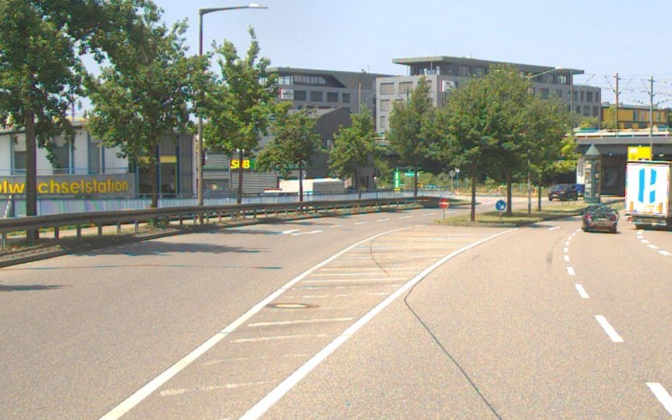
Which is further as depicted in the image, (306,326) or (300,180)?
(300,180)

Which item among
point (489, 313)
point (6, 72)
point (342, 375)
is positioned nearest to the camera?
point (342, 375)

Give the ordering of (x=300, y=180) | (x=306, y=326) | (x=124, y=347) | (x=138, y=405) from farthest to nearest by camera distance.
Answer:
(x=300, y=180) > (x=306, y=326) > (x=124, y=347) > (x=138, y=405)

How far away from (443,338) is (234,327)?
2568 mm

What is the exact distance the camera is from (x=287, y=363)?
35.6 ft

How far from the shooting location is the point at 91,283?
1972 centimetres

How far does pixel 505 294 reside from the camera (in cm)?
1876

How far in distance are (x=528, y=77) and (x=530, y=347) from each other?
64665mm

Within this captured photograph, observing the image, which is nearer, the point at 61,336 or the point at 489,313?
the point at 61,336

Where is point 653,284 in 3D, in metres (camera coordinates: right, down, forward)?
(6.18, 1.40, 21.46)

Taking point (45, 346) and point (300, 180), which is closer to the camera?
point (45, 346)

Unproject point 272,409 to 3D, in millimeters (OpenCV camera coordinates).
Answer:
(-463, 1411, 8489)

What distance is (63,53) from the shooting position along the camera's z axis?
28729 millimetres

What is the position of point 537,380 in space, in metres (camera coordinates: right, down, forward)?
(1.77, 1.44, 9.82)

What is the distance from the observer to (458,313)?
618 inches

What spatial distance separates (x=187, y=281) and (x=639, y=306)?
8163 millimetres

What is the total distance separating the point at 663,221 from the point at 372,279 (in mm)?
46417

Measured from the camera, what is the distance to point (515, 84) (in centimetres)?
7371

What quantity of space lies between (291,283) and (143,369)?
9989 mm

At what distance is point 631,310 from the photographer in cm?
1622

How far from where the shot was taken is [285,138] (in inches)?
2610

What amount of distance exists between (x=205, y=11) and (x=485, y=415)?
132ft

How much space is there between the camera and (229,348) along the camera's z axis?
38.8 feet
